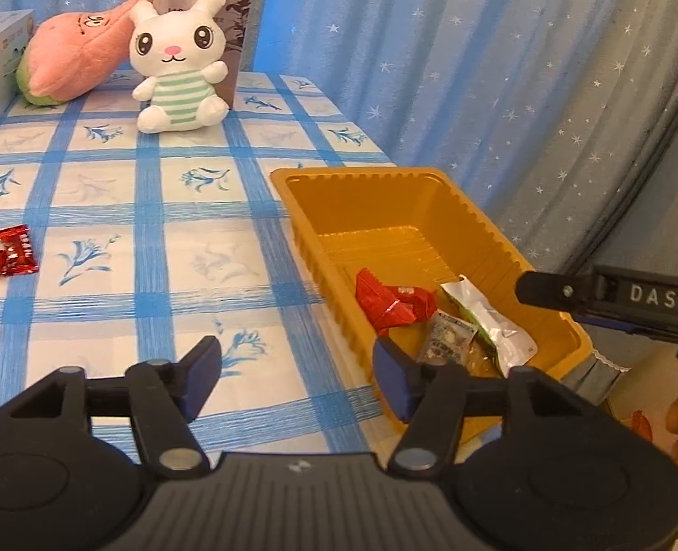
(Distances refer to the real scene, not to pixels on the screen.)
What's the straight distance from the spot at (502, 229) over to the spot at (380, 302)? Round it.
About 42 inches apart.
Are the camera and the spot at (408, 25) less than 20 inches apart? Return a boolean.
False
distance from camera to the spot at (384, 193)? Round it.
Somewhere near 17 inches.
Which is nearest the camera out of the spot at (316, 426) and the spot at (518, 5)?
Closer: the spot at (316, 426)
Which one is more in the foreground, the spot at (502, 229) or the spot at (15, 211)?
The spot at (15, 211) is closer to the camera.
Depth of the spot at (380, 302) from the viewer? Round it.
Maybe 11 inches.
